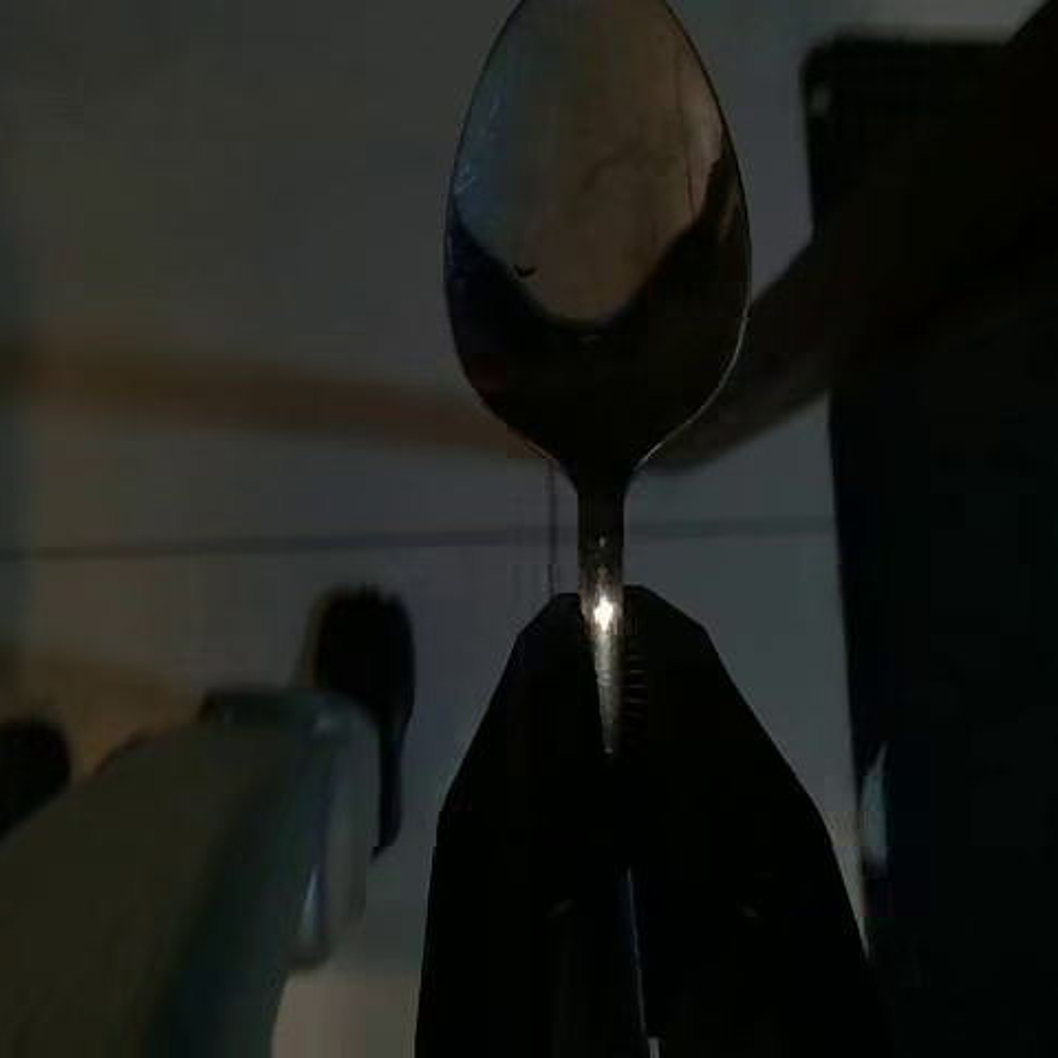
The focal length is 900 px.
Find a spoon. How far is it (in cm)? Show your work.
Pixel: (598, 243)
Endpoints: (470, 380), (721, 380)
Size in the image = 721 − 470 = 251 px
Physical size ≈ 3.1 cm
Distance = focal length × physical size ÷ size in the image = 900 × 3.1 ÷ 251 = 11.1 cm
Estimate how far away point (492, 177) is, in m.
0.110
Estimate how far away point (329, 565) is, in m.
0.655
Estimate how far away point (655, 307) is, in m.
0.107
